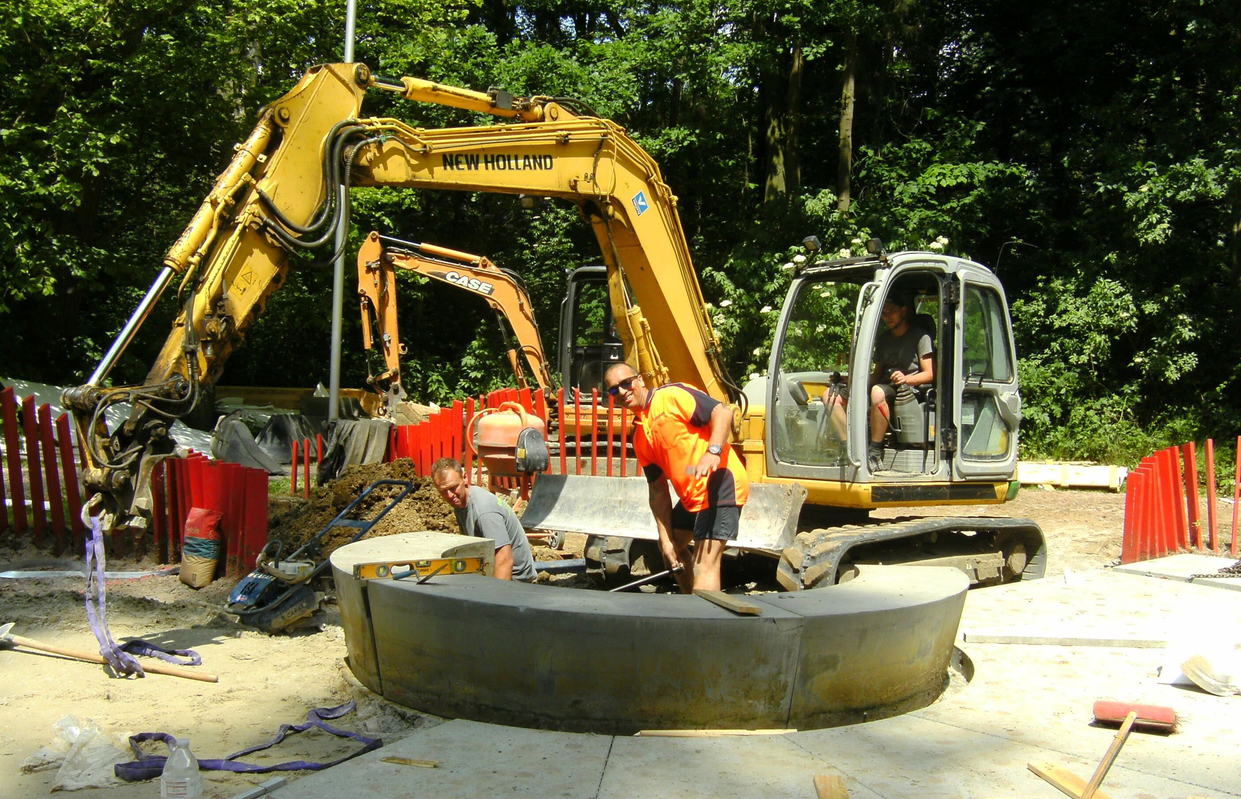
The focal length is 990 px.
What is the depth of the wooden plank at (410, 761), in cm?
368.4
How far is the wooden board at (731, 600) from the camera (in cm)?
434.4
